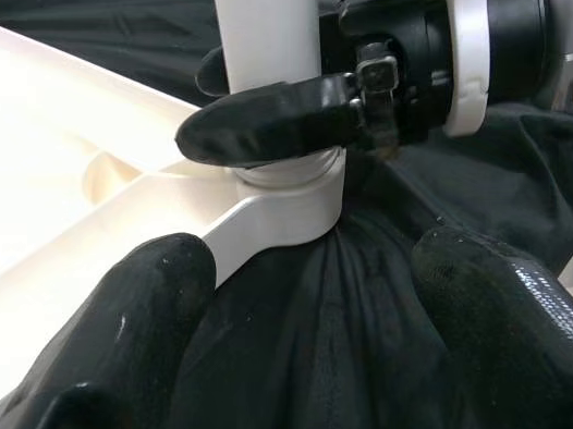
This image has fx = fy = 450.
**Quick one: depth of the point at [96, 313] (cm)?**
approx. 6.3 cm

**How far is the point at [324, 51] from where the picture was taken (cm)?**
approx. 16.2 cm

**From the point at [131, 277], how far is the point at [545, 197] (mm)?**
approx. 228 mm

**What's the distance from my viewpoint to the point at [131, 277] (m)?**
approx. 0.071 m

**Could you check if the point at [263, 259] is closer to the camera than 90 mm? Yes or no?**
no

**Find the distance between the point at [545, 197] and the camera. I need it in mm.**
approx. 232 mm

